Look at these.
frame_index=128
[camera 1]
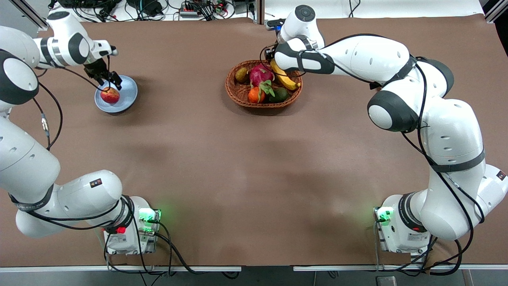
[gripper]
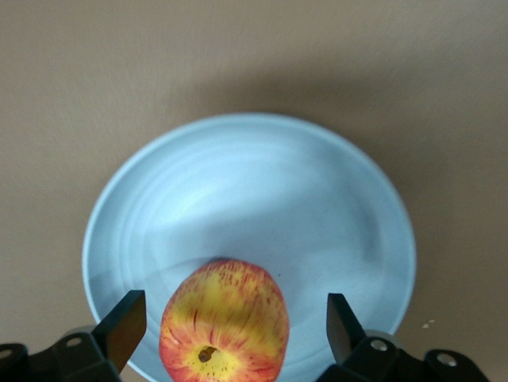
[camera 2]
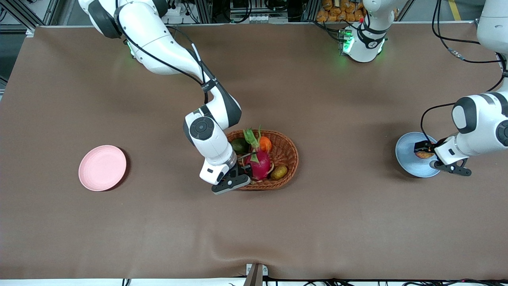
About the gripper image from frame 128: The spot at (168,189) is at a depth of 19.0 cm.
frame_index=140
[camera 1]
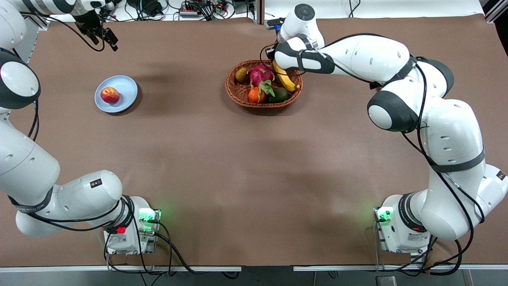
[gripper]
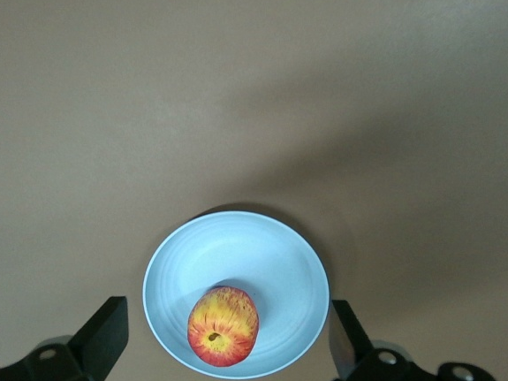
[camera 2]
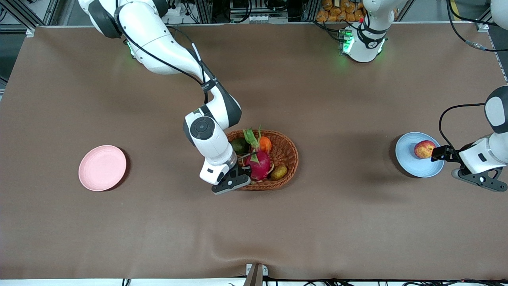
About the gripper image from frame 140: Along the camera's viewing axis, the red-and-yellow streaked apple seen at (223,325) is 32.6 cm out.
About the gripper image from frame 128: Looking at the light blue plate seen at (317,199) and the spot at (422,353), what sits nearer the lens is the light blue plate seen at (317,199).
